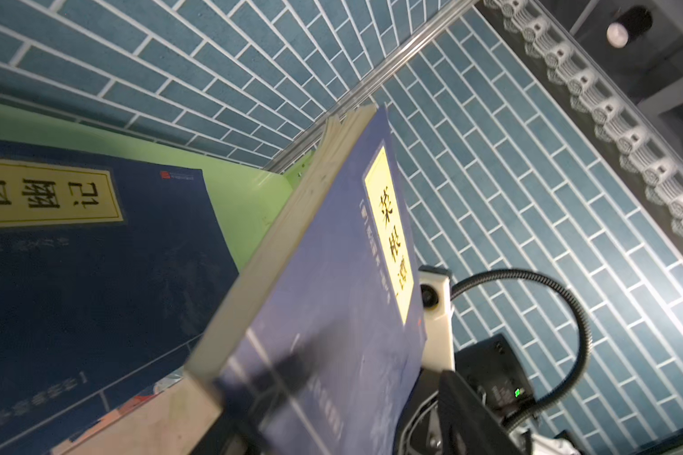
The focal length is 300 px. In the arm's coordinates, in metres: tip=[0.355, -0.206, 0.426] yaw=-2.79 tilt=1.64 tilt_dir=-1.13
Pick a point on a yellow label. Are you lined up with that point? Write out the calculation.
Yellow label: pixel (20, 196)
Going straight down, the gripper lands at: (339, 392)
Error right in the image ≈ -0.126 m
Error up in the image ≈ 0.065 m
Image right, in the arm's axes = (cos(yaw), sin(yaw)) = (cos(-2.79), sin(-2.79)) = (-0.939, -0.344)
Image up, in the arm's axes = (-sin(yaw), cos(yaw)) = (0.344, -0.939)
Move = error right × image right + error up × image up = -0.126 × (-0.939, -0.344) + 0.065 × (0.344, -0.939) = (0.141, -0.018) m
New position = tip + move = (0.355, -0.206) + (0.141, -0.018) = (0.496, -0.224) m
Distance to move = √(0.141² + (-0.018)²) = 0.142 m
Lined up (within 0.02 m)? 0.142 ≥ 0.02, so no
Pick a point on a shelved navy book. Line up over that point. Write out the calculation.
Shelved navy book: pixel (86, 269)
Going straight down, the gripper lands at: (339, 392)
Error right in the image ≈ -0.085 m
Error up in the image ≈ 0.067 m
Image right, in the arm's axes = (cos(yaw), sin(yaw)) = (cos(-2.79), sin(-2.79)) = (-0.939, -0.344)
Image up, in the arm's axes = (-sin(yaw), cos(yaw)) = (0.344, -0.939)
Move = error right × image right + error up × image up = -0.085 × (-0.939, -0.344) + 0.067 × (0.344, -0.939) = (0.103, -0.034) m
New position = tip + move = (0.355, -0.206) + (0.103, -0.034) = (0.458, -0.240) m
Distance to move = √(0.103² + (-0.034)²) = 0.108 m
Lined up already (within 0.02 m)? 0.108 ≥ 0.02, so no
